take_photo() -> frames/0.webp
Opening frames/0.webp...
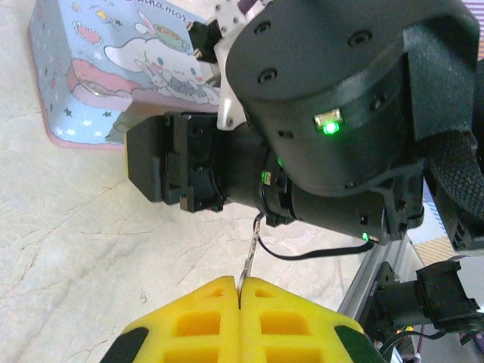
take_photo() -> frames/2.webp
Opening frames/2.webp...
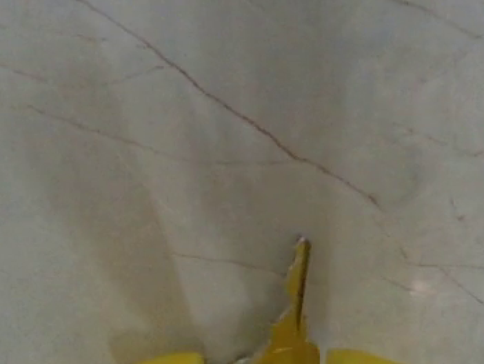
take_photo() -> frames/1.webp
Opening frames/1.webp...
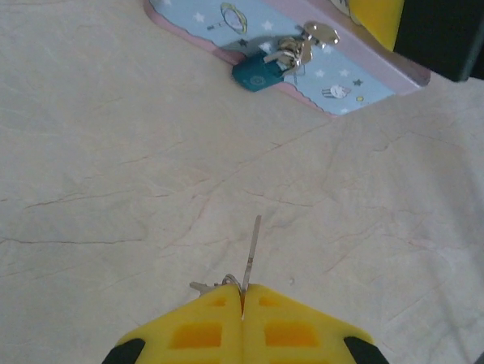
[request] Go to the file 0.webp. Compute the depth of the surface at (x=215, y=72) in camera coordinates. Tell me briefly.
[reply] 19.2 centimeters from the camera.
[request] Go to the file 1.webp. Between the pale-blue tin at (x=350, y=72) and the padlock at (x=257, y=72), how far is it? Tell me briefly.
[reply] Approximately 5.8 centimeters.
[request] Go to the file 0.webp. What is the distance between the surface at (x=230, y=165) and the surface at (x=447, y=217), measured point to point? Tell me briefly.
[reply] Estimated: 11.5 centimeters.
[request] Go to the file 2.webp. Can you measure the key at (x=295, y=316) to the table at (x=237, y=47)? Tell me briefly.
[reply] Around 4.4 centimeters, point to point.
